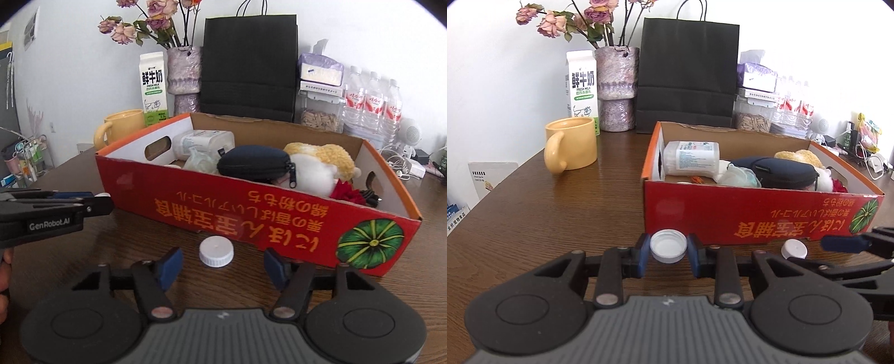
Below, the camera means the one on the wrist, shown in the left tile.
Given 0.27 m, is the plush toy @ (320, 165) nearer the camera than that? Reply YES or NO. YES
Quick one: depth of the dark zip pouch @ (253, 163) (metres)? Estimated at 0.182 m.
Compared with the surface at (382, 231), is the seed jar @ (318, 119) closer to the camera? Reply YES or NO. NO
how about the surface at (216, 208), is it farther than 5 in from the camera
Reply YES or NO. YES
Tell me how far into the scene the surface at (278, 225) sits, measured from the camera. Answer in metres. 0.156 m, roughly.
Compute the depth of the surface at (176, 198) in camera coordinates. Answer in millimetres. It's 181 mm away.
